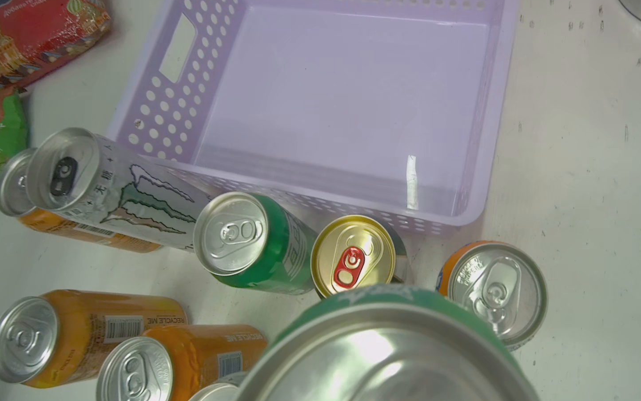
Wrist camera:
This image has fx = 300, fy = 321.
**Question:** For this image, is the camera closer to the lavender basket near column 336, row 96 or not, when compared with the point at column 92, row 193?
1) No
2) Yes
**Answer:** 1

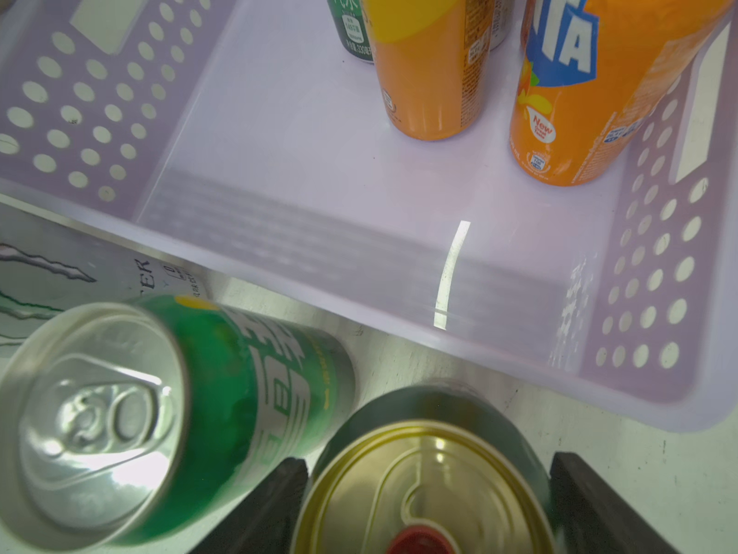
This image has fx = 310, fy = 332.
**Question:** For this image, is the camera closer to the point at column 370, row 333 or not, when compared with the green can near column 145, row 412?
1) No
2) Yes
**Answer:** 1

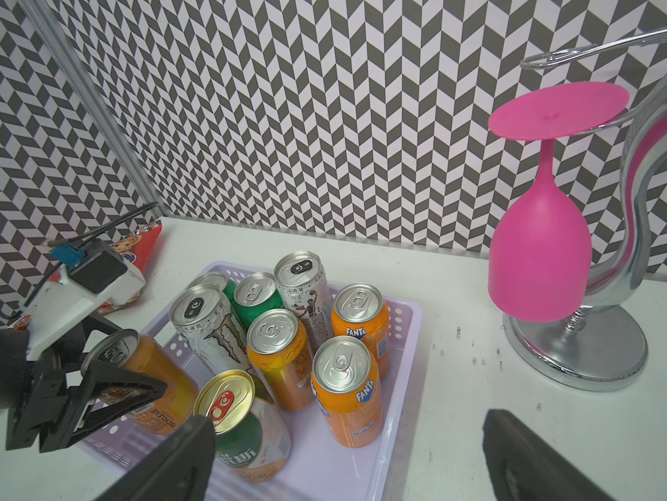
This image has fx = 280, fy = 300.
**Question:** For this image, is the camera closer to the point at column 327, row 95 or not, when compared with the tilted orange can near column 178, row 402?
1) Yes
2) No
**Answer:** 2

